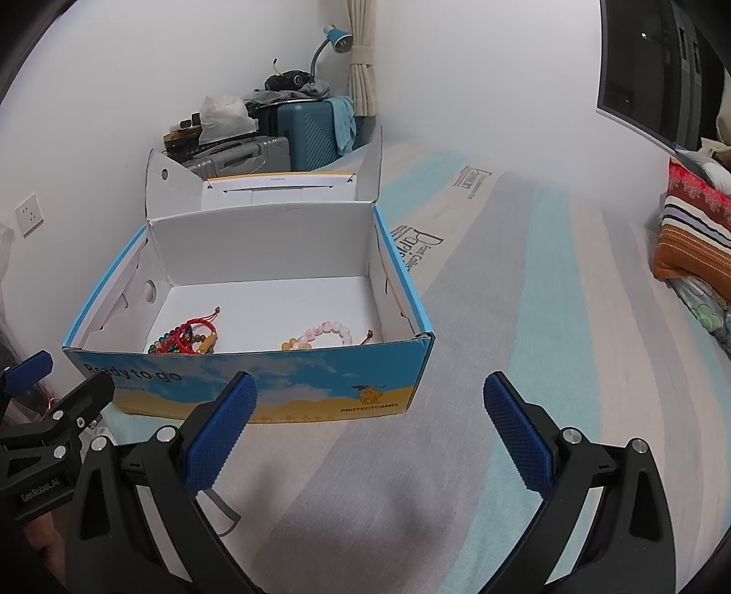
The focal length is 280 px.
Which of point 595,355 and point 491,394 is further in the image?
point 595,355

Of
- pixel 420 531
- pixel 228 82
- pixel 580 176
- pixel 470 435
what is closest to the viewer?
pixel 420 531

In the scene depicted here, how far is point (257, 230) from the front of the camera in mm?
348

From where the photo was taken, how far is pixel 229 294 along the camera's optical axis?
1.221 ft

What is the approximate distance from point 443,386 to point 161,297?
41.4 cm

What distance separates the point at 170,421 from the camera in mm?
222

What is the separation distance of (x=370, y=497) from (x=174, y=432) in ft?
0.655

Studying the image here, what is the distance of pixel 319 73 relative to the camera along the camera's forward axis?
3.297 feet

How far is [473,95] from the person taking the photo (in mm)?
873

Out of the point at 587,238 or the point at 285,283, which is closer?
the point at 285,283

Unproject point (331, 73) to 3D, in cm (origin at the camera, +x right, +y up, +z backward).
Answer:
(-19.7, 104.6, -99.0)

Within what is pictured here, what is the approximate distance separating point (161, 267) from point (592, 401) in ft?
2.097

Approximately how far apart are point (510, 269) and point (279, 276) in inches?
16.27

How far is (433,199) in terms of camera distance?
73.6 centimetres

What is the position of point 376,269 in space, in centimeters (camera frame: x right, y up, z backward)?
(0.4, 3.6, -35.7)

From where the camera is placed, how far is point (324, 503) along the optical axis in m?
0.191

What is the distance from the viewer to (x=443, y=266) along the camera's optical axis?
47.9 cm
